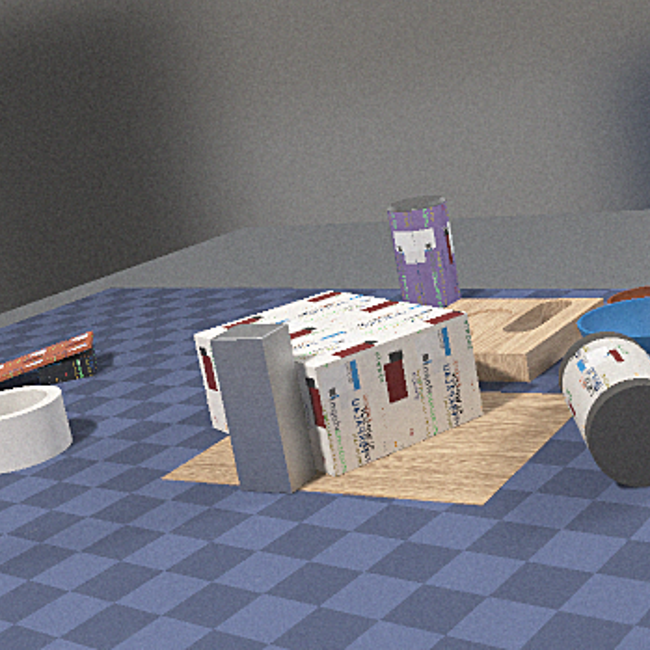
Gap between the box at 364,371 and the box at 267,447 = 0.5cm
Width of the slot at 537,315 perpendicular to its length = 3.5cm
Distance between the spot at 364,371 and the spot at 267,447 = 9.3cm
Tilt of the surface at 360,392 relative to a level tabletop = 90°
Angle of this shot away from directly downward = 76°
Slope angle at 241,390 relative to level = 90°
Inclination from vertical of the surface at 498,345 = 88°
